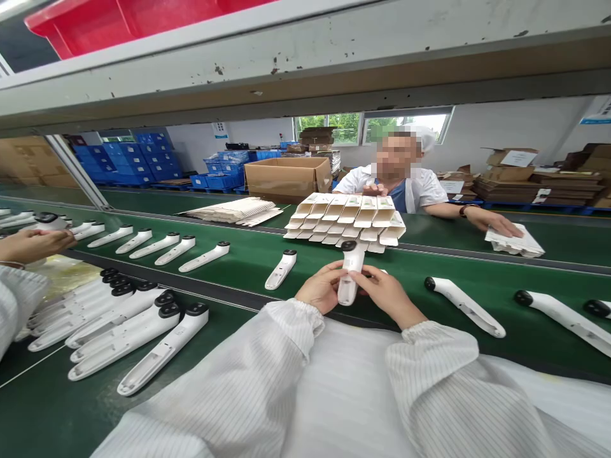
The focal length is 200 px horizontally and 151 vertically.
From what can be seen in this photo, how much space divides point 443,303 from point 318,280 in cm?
28.4

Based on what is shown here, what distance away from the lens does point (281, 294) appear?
0.44 meters

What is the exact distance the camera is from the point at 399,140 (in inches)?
31.80

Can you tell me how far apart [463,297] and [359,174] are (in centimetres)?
79.1

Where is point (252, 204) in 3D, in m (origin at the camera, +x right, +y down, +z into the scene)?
(-0.228, -0.144, 0.861)

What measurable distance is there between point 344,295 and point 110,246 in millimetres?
774

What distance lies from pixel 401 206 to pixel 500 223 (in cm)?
39.8

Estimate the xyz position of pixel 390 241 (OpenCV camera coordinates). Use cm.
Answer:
(23.2, 4.4, 54.1)

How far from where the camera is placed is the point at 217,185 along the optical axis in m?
3.98

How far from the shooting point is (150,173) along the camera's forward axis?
15.267ft

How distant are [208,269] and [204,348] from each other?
24.1 cm

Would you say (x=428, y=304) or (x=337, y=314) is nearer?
(x=337, y=314)

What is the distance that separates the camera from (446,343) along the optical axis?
23.5cm

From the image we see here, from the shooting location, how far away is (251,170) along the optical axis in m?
1.07

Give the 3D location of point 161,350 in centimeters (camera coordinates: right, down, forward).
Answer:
(-22.1, 24.6, 31.3)

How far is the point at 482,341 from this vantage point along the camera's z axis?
13.62 inches

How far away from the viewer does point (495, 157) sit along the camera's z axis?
2.76 m

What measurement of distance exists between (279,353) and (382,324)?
19.6 centimetres

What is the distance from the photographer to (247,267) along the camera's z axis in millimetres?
526
